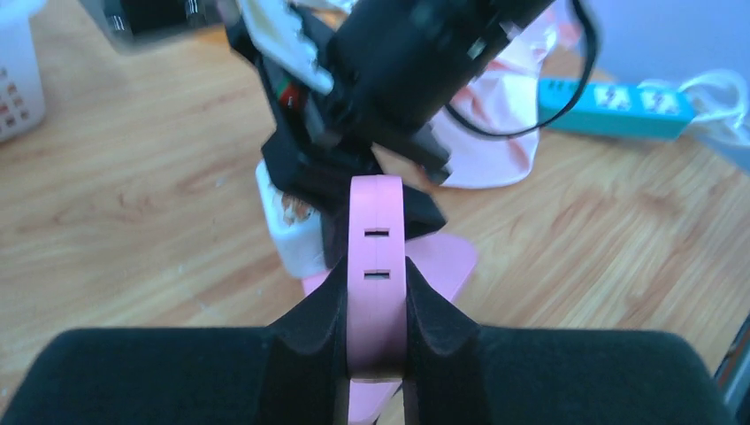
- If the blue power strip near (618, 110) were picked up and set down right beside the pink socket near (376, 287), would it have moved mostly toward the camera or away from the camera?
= toward the camera
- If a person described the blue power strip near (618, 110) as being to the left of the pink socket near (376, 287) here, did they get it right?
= no
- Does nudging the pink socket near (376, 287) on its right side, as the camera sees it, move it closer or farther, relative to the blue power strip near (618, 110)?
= farther
